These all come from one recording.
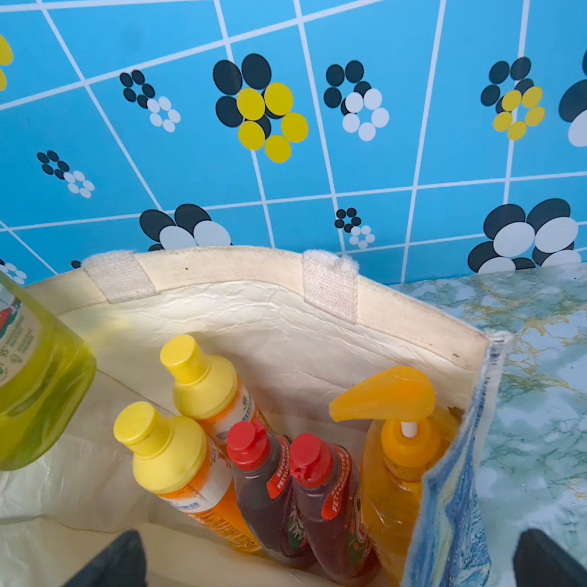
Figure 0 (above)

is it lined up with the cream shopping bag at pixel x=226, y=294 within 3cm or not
No
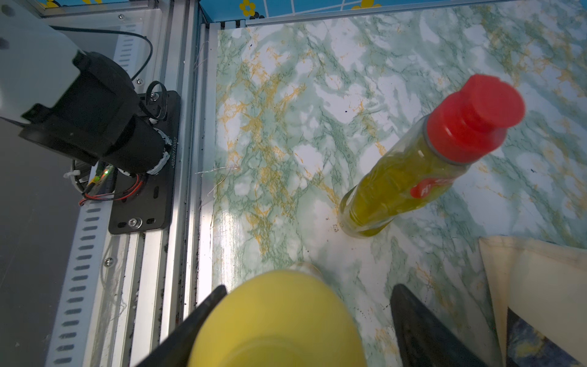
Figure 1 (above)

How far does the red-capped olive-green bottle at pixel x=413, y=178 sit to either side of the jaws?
Estimate: 6.2cm right.
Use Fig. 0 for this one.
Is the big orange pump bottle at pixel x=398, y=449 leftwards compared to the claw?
No
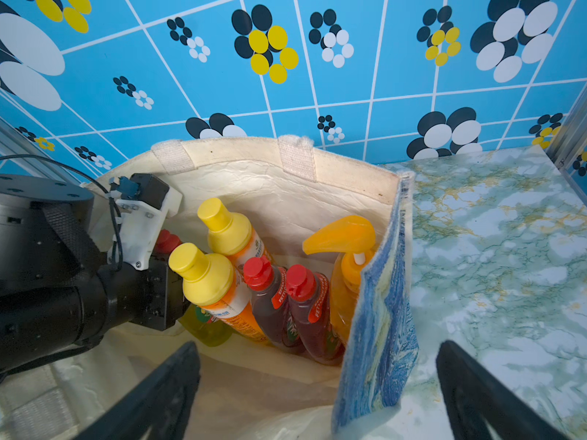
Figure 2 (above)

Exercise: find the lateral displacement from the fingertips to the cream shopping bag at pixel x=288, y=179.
Close to 2.4cm left.
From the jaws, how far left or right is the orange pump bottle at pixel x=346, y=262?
Looks like 2.9cm right.
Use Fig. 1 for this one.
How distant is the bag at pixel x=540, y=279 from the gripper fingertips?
22.2cm from the fingertips.
